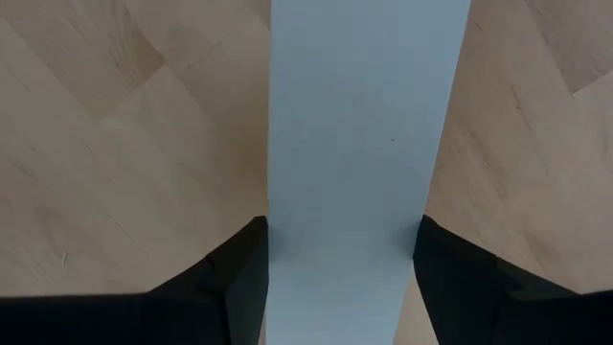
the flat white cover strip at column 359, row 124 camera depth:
0.087 m.
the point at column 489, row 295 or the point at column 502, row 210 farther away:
The point at column 502, row 210.
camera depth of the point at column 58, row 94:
0.142 m.
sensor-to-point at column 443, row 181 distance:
0.149 m.
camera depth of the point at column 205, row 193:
0.155 m.
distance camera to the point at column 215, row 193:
0.154 m.
